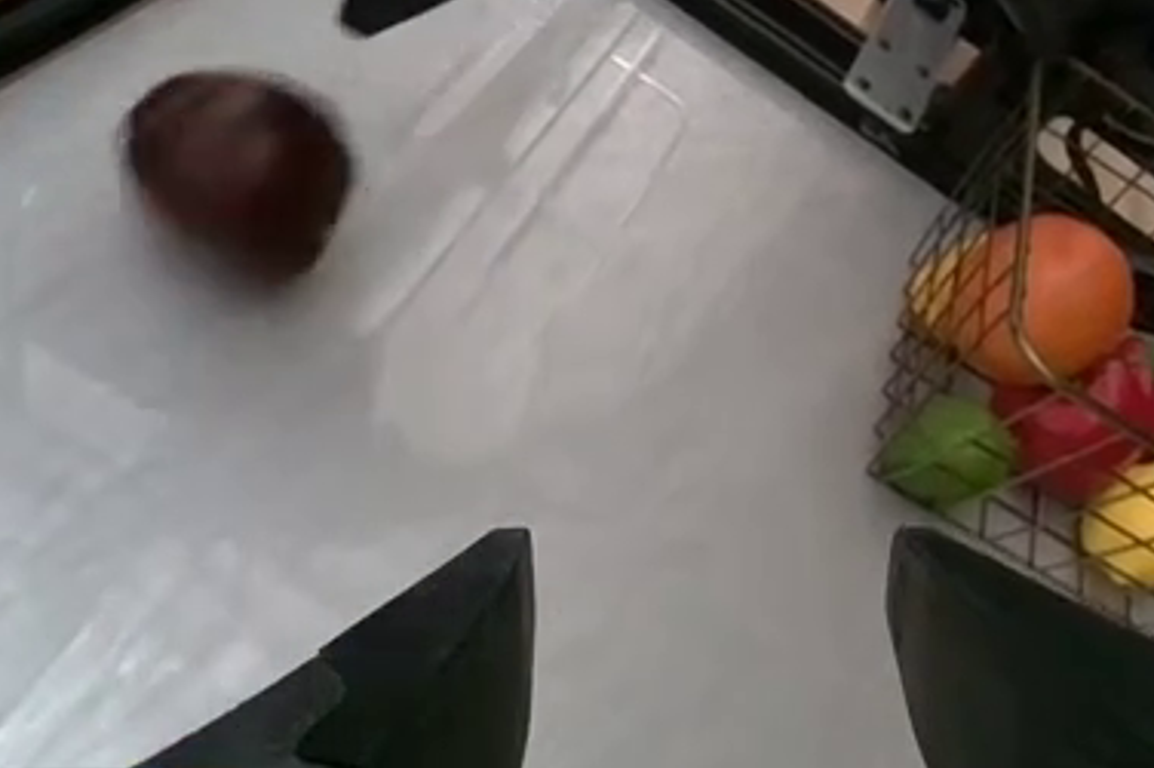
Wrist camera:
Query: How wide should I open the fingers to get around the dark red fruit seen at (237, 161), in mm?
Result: Approx. 74 millimeters.
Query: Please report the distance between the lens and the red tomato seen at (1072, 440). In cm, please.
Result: Approx. 43.5 centimeters.
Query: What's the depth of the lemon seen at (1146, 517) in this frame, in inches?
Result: Approx. 17.5 inches.
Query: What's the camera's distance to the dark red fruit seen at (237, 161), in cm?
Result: Approx. 32.3 centimeters.
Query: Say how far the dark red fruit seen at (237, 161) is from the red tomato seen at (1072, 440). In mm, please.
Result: Approx. 355 millimeters.
